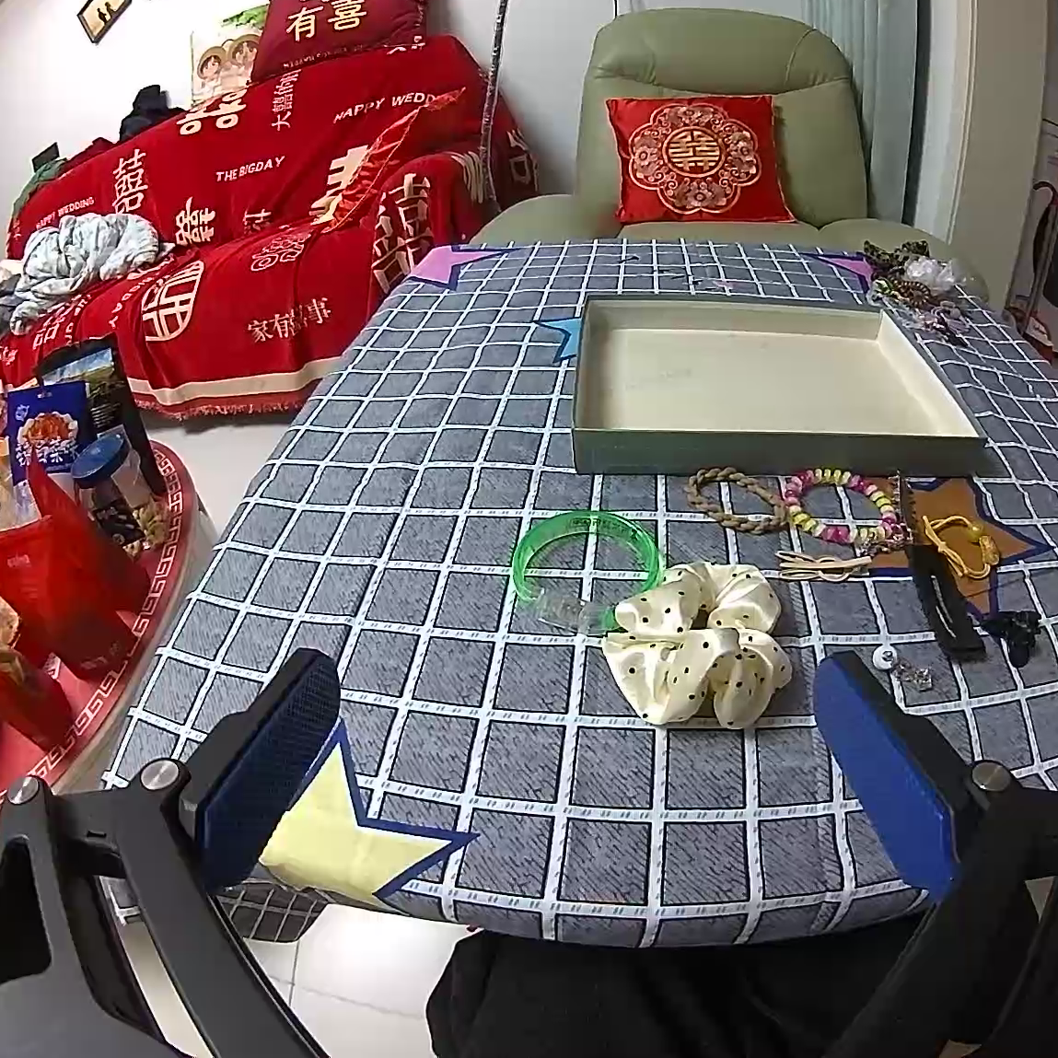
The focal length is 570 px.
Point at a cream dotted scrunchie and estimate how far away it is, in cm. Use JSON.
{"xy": [667, 665], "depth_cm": 22.3}
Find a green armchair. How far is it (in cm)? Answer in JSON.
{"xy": [651, 53], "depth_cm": 117.3}
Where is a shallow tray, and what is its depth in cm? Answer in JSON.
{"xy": [687, 387], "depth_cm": 42.3}
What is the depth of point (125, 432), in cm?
60.5
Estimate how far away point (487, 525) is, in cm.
32.9
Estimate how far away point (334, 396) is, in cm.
44.9
